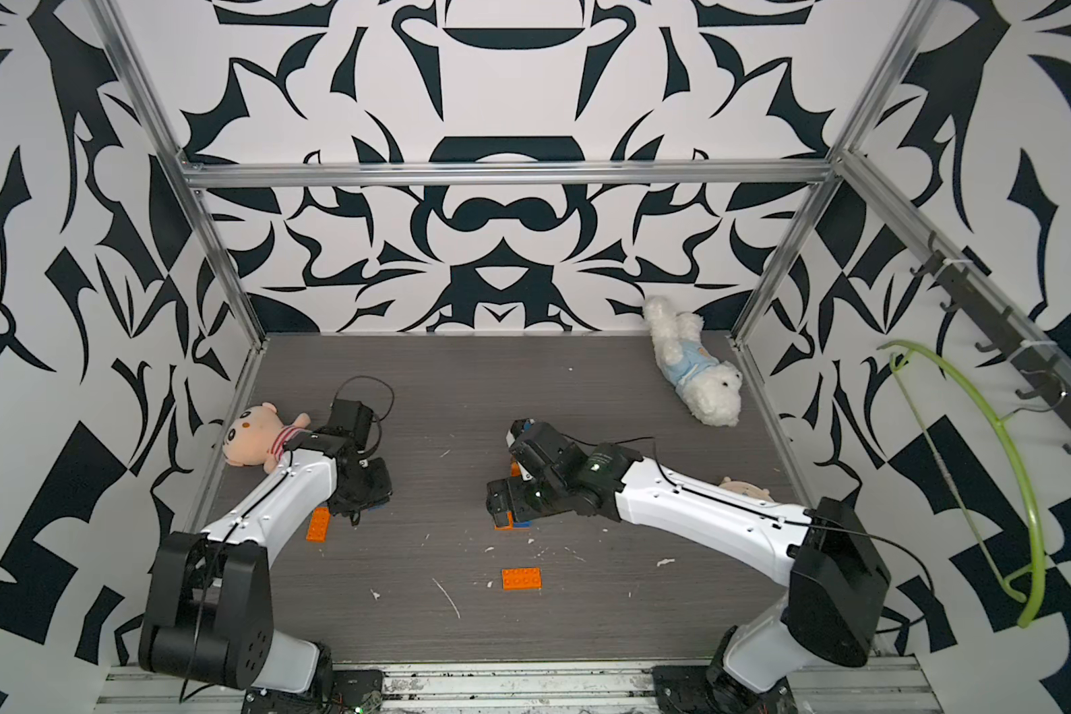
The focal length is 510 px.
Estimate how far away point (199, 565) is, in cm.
46.7
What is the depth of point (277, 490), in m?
0.540
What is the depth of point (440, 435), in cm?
104.9
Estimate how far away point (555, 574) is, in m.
0.875
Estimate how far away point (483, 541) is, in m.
0.915
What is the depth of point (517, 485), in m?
0.740
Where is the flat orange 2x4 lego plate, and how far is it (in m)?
(513, 577), 0.860 m
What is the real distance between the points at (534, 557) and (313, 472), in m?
0.465
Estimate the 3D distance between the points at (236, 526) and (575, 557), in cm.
59.9
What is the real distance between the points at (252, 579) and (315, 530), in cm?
50.4
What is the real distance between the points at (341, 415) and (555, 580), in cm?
45.6
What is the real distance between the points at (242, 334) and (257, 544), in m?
0.892
